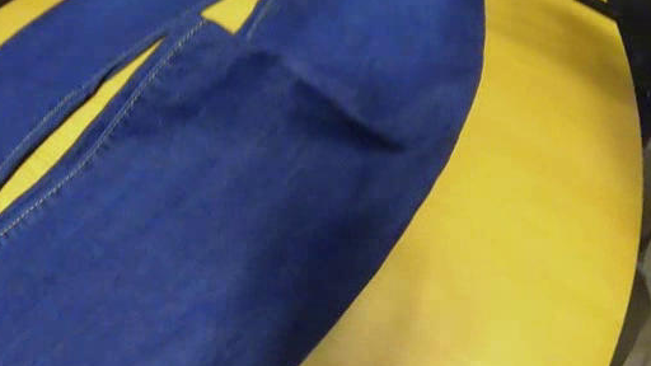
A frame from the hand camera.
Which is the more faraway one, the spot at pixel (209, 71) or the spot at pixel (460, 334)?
the spot at pixel (209, 71)
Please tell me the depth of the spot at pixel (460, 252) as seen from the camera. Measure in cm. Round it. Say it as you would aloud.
nineteen centimetres
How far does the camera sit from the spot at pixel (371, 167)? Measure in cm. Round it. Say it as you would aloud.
twenty-one centimetres
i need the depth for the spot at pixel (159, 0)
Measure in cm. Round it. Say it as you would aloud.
thirty-one centimetres
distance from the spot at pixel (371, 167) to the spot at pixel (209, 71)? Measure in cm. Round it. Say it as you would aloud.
eleven centimetres
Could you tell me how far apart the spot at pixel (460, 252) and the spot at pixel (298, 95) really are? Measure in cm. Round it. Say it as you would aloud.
thirteen centimetres
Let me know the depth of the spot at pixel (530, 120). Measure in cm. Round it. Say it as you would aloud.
twenty-five centimetres
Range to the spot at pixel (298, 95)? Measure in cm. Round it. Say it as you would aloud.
twenty-two centimetres
